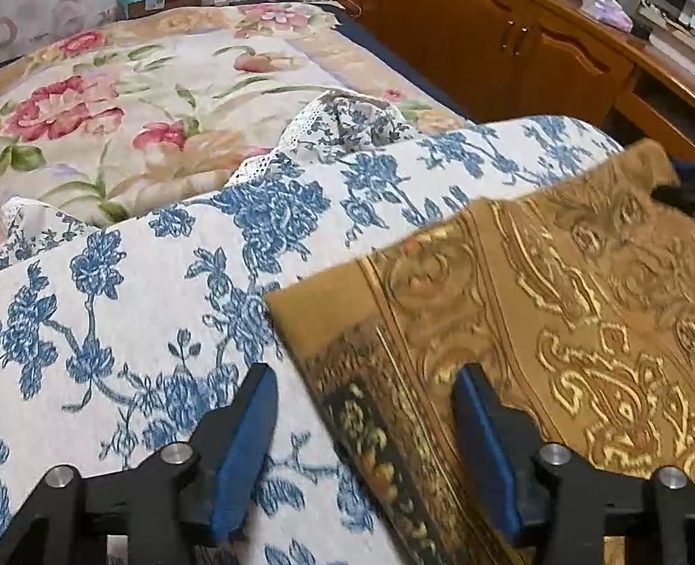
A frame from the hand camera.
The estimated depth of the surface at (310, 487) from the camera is 11 centimetres.
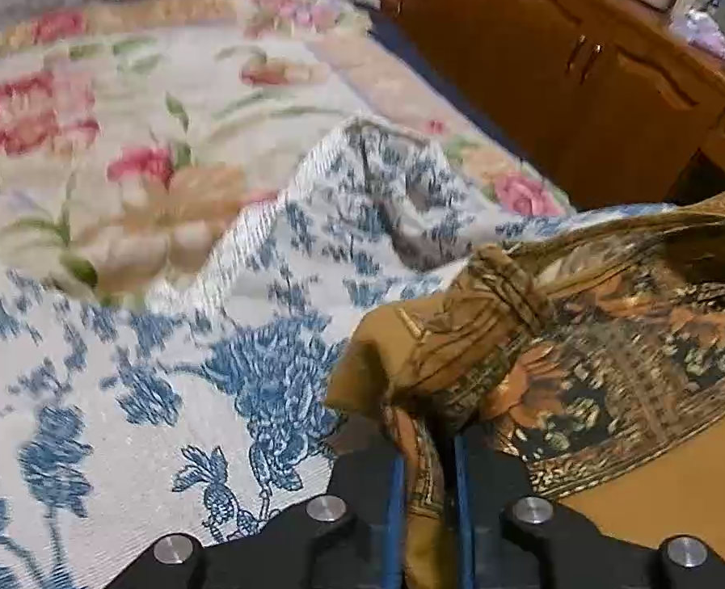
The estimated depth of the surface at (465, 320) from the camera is 10 centimetres.
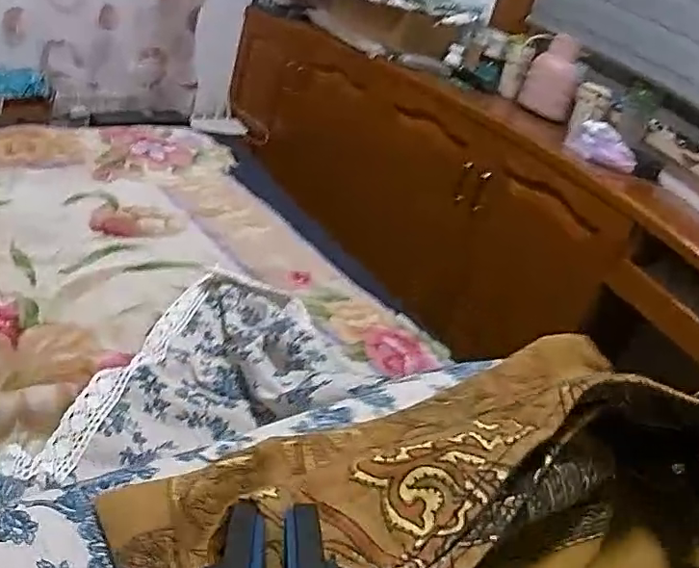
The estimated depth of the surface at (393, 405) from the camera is 30 centimetres.
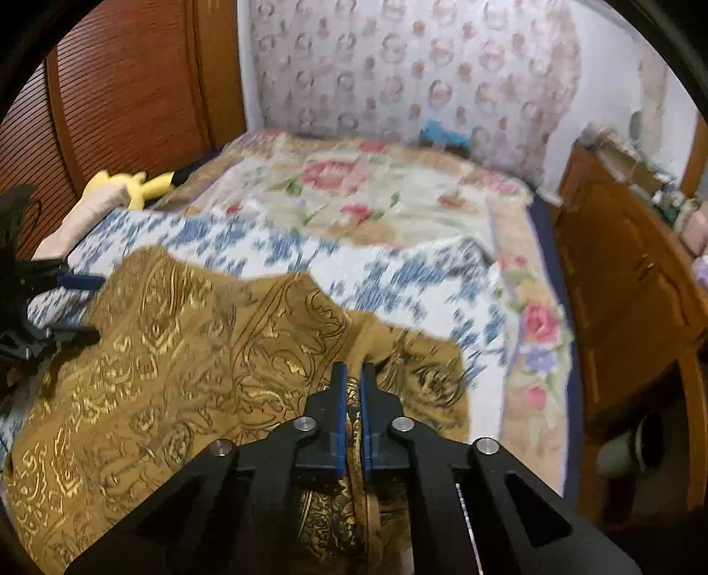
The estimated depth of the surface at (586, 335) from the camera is 102 centimetres.
